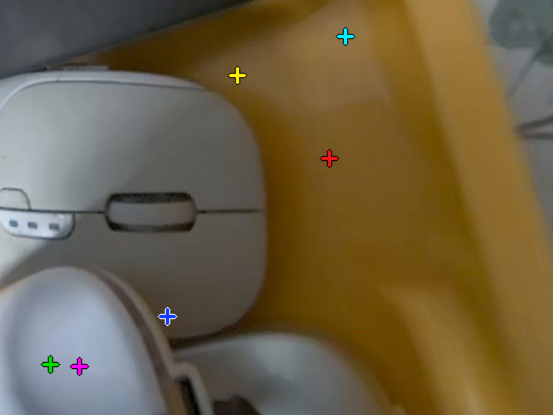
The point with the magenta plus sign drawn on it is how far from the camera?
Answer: approx. 9.6cm
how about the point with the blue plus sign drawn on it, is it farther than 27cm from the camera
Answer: no
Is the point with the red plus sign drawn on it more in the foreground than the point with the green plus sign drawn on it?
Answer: no
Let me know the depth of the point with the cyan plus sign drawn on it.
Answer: approx. 13.1cm
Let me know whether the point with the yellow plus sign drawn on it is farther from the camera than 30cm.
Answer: no
